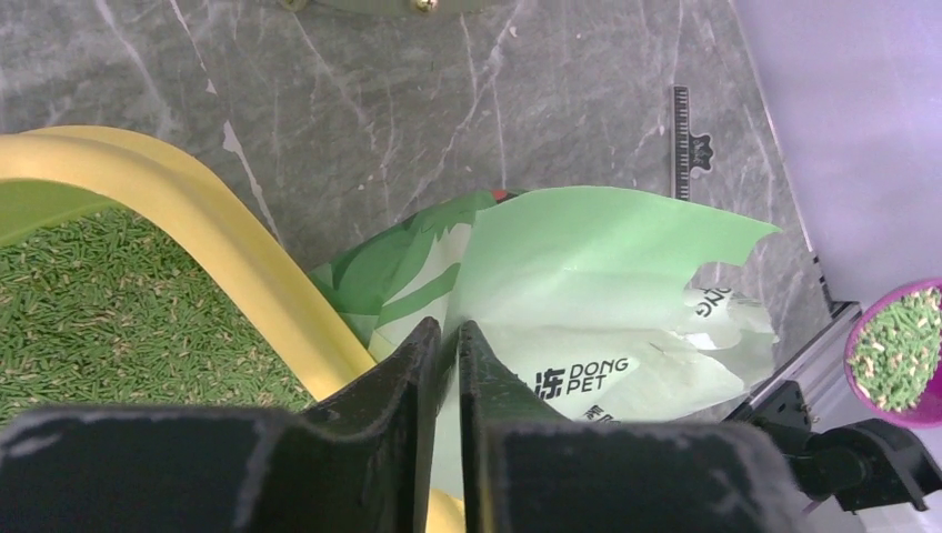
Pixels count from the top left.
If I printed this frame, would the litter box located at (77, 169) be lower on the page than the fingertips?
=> no
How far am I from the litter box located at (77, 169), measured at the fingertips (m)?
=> 0.134
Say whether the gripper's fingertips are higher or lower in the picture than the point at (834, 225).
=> lower
